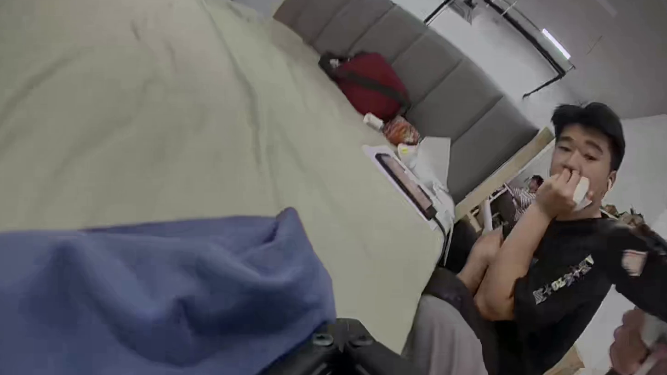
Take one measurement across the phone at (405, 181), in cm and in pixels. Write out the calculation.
True span: about 16.6 cm
Edges: (381, 152), (434, 216)
Span in pixels = sqrt((434 - 381)^2 + (216 - 152)^2) = 83 px
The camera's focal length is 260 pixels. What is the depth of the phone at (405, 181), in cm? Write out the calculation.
Depth = focal length * true span / span in pixels = 260 * 16.6 / 83 = 52.0 cm
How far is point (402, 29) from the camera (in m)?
0.719
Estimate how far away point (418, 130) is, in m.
0.764
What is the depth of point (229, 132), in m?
0.233
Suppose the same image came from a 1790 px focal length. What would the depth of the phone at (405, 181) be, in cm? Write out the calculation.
Depth = focal length * true span / span in pixels = 1790 * 16.6 / 83 = 358.0 cm
